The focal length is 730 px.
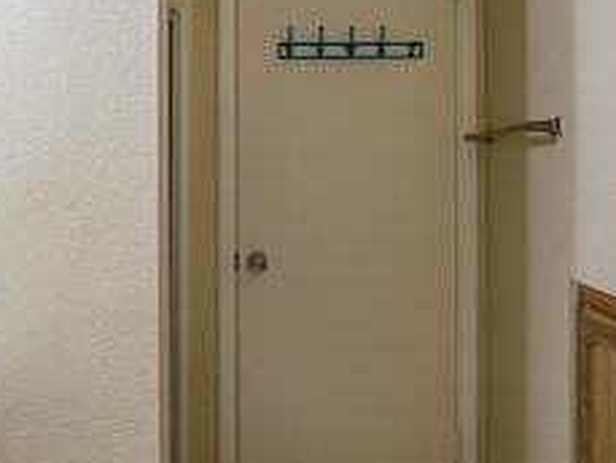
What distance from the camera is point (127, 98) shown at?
1.50 metres

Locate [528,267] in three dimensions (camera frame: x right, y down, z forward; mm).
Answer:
(602, 87, 2174)

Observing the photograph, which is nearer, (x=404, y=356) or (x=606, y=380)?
(x=606, y=380)

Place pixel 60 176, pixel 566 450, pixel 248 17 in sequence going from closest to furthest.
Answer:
pixel 60 176 → pixel 566 450 → pixel 248 17

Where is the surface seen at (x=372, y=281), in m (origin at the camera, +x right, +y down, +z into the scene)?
(0.21, 0.16, 2.63)

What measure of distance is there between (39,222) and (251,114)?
115cm

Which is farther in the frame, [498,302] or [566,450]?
[498,302]

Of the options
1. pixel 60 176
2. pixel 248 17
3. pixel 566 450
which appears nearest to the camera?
pixel 60 176

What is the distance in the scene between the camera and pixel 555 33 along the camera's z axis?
6.16ft

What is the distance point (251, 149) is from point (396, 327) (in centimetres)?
80

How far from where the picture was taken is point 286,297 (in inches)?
103

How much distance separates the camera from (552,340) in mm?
1999

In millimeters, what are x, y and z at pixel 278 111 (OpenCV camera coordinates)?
(-117, -429, 2538)

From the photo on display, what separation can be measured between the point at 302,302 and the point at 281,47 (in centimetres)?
90

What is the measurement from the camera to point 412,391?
268 cm

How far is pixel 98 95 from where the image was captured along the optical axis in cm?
150

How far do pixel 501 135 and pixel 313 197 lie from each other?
66 cm

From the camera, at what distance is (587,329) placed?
1.77 m

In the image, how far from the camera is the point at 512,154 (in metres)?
2.28

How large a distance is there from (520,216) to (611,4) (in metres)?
0.79

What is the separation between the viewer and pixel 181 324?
2575 millimetres

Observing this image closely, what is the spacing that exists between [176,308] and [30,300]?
3.23 ft

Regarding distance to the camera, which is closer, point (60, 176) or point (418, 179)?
point (60, 176)
